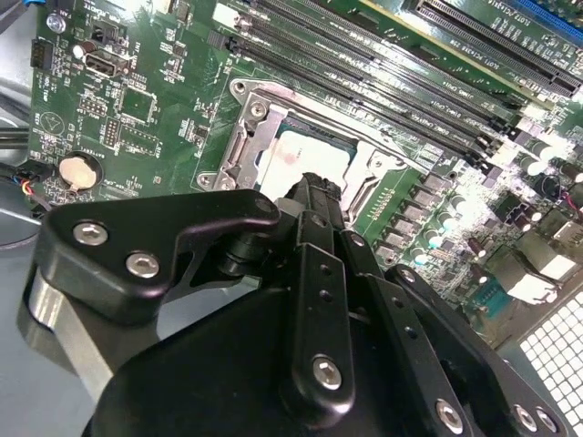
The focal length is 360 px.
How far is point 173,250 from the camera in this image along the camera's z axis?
0.076m

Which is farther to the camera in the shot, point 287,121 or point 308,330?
point 287,121

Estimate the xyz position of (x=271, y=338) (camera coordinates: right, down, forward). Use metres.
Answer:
(-0.004, 0.025, 0.074)

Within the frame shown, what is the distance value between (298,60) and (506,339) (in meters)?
0.211

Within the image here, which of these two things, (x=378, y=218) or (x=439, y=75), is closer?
(x=439, y=75)

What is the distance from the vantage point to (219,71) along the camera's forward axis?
6.92 inches

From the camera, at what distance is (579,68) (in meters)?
0.173

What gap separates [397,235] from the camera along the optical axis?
216 millimetres

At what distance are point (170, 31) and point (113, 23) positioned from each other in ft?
0.087

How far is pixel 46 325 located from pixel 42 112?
0.160 metres

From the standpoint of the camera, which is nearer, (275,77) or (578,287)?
(275,77)

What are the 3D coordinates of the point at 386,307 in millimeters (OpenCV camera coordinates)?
(24, 22, 89)

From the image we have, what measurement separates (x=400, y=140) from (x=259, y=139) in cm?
7.5

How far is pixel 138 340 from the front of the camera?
6.7 cm

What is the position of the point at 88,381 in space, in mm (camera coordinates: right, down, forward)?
(-36, 30, 64)

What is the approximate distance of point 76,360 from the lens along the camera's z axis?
0.066 meters

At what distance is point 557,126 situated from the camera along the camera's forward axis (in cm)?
18.8

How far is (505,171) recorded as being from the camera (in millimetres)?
201

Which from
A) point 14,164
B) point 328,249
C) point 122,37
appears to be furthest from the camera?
point 14,164

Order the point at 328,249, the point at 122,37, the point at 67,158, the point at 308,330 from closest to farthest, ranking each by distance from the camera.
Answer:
the point at 308,330 < the point at 328,249 < the point at 122,37 < the point at 67,158

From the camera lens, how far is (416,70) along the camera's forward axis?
6.79 inches

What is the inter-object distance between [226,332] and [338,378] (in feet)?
0.075

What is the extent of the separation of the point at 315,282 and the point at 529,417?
0.055 m
